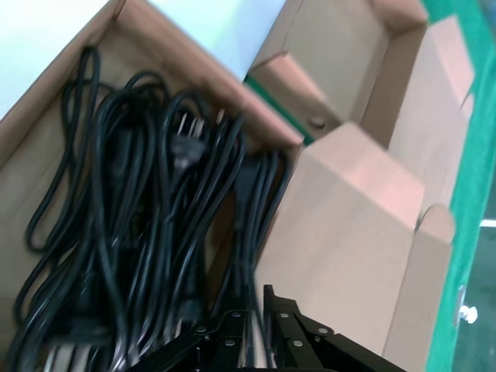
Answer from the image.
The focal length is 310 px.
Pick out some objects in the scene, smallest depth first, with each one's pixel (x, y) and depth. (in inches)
1. black power cable: [135, 193]; 7.8 in
2. open cardboard box: [349, 213]; 11.4 in
3. open cardboard box: [377, 65]; 17.0 in

